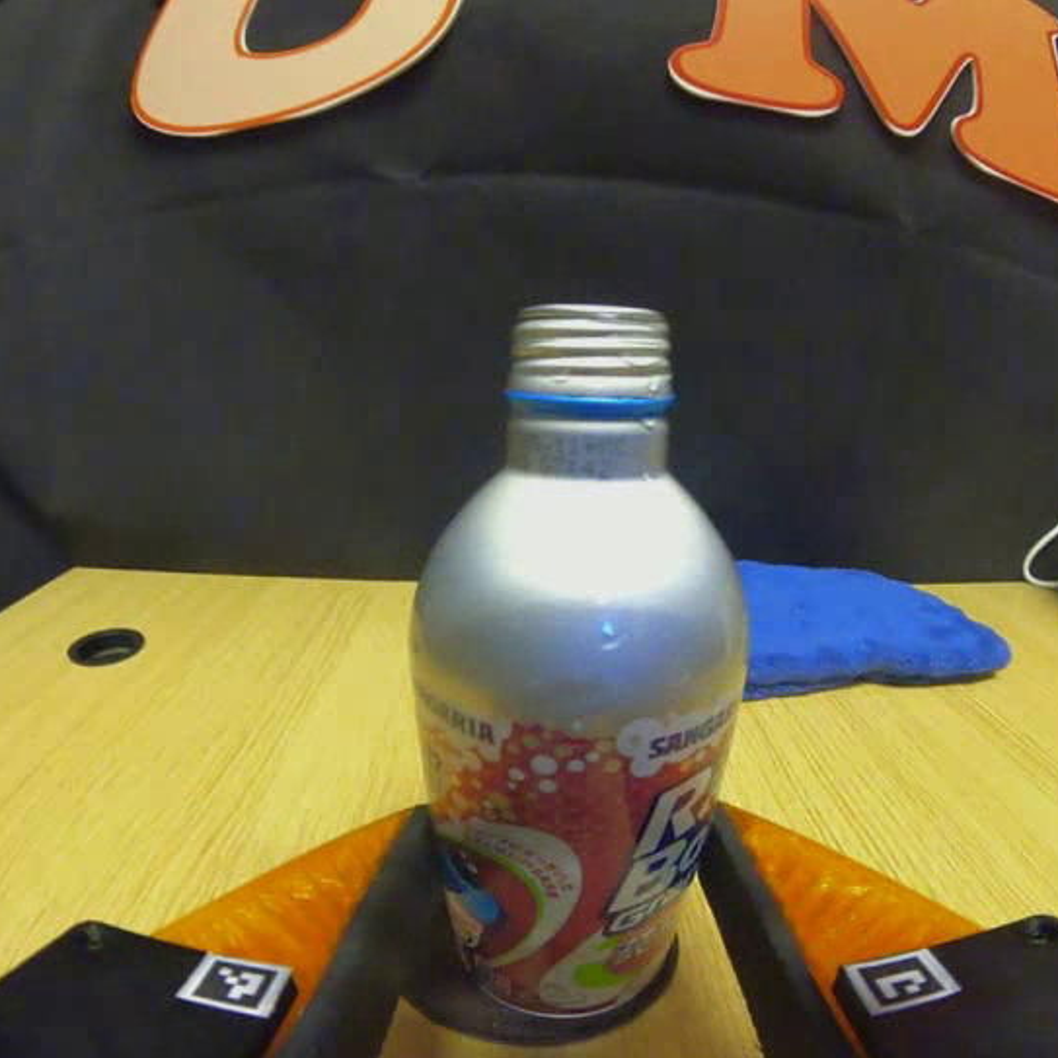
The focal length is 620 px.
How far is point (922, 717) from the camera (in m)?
0.28
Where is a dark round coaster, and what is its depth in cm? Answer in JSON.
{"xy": [447, 994], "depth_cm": 13.6}
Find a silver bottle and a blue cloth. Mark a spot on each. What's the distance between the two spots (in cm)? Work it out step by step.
Silver bottle: pixel (577, 634), depth ≈ 8.3 cm
Blue cloth: pixel (844, 628), depth ≈ 32.5 cm
Offset across the image ≈ 16.5 cm
Depth offset = 32.5 − 8.3 = 24.2 cm
Straight-line distance = √(offset across the image² + depth offset²) = √(16.5² + 24.2²) = 29.3 cm
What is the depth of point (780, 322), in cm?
35.9
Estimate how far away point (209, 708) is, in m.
0.27
